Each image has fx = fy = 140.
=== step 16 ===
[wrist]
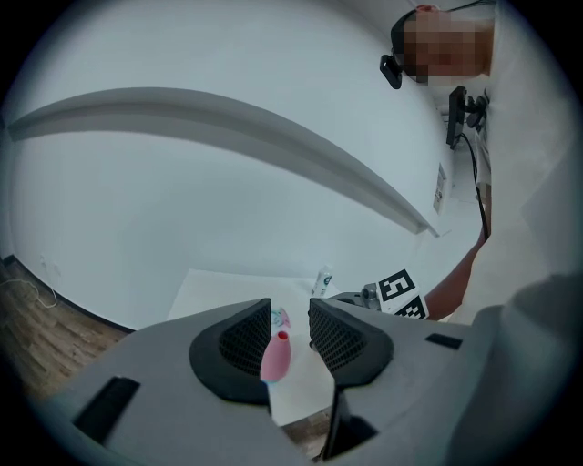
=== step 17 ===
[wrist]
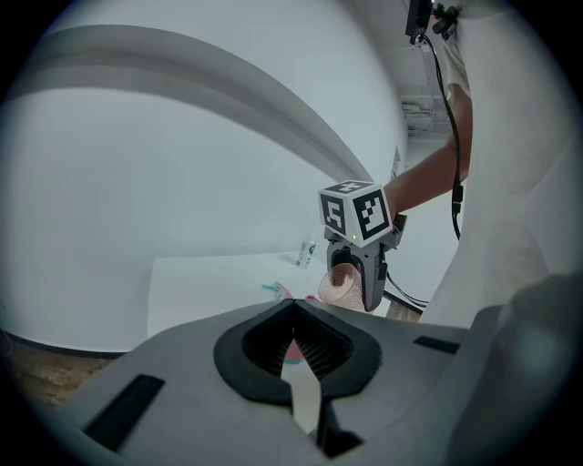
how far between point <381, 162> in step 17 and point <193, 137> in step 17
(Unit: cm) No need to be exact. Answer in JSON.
{"result_cm": 151}
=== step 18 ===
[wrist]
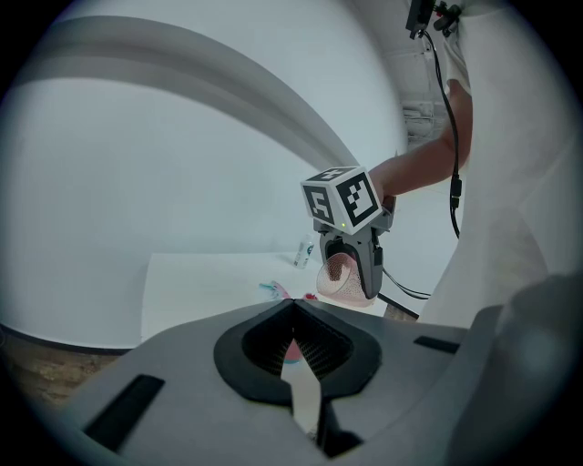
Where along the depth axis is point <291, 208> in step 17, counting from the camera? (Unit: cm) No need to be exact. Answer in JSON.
{"result_cm": 80}
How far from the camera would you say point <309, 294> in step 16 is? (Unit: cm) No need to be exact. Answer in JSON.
{"result_cm": 66}
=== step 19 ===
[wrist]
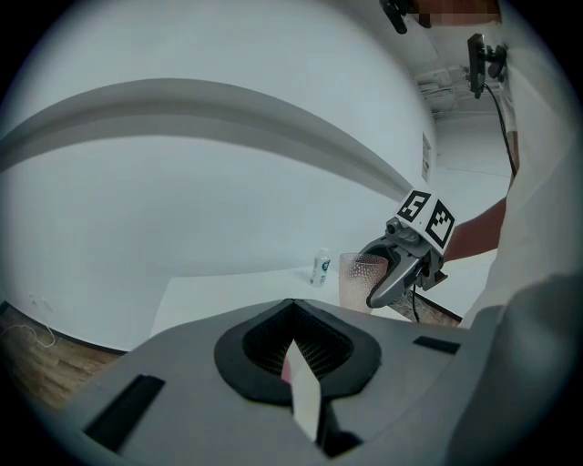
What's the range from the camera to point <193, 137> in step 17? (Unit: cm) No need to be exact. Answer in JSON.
{"result_cm": 38}
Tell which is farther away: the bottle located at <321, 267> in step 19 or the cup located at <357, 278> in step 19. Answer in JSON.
{"result": "bottle"}
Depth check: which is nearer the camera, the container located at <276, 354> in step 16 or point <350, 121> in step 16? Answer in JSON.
{"result": "container located at <276, 354> in step 16"}
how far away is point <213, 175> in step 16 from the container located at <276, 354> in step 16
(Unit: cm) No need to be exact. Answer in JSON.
{"result_cm": 68}
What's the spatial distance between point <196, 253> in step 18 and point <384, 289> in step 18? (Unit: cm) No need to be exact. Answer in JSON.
{"result_cm": 278}
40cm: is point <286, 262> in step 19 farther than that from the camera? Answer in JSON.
{"result": true}
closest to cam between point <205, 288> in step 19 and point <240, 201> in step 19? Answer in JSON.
{"result": "point <205, 288> in step 19"}
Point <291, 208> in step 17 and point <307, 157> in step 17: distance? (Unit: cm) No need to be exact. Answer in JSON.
{"result_cm": 33}
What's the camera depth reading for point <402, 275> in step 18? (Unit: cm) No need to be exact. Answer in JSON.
{"result_cm": 195}
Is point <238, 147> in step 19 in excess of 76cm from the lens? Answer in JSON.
{"result": false}
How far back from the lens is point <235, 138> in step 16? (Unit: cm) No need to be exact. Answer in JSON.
{"result_cm": 54}
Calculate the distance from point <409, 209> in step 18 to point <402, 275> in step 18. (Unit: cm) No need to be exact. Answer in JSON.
{"result_cm": 115}
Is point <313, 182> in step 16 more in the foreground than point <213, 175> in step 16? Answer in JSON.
{"result": false}
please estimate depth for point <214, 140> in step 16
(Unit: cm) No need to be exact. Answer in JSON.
{"result_cm": 50}
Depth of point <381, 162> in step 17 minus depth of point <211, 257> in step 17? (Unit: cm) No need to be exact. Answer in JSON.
{"result_cm": 64}
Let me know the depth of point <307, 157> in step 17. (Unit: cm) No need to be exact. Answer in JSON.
{"result_cm": 75}
